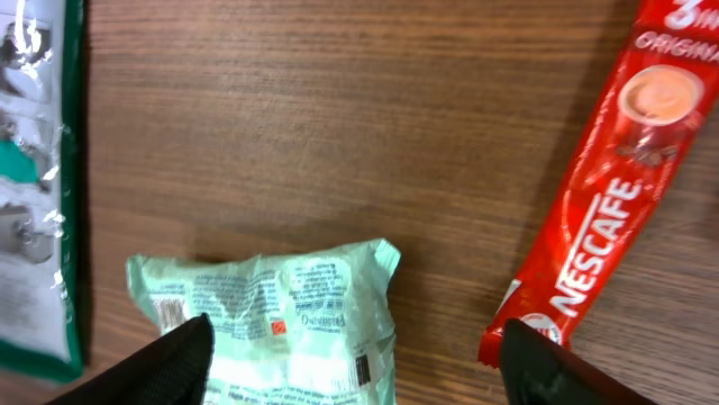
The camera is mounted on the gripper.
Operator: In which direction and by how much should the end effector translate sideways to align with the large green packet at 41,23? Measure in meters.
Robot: 0.154 meters to the left
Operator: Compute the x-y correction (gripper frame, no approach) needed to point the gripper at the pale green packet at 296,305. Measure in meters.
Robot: 0.023 meters to the left, then 0.021 meters down
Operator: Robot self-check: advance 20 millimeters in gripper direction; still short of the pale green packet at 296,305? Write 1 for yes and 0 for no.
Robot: 1
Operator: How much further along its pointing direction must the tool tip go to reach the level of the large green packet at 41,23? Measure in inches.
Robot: 4.9 inches
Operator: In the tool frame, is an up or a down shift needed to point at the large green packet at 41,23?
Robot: up
